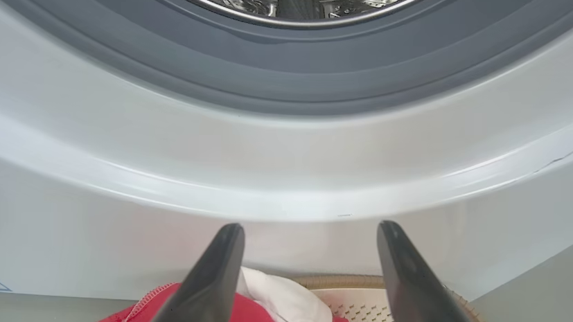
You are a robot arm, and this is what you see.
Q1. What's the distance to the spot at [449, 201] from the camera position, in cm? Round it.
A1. Roughly 21 cm

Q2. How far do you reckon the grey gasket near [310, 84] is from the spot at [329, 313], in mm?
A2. Roughly 199 mm

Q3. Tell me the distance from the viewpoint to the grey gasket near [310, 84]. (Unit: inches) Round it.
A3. Roughly 7 in

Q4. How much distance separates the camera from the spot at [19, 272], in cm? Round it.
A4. Roughly 32 cm

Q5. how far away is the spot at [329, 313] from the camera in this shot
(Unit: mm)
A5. Roughly 276 mm

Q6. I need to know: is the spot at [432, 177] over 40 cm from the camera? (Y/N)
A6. N

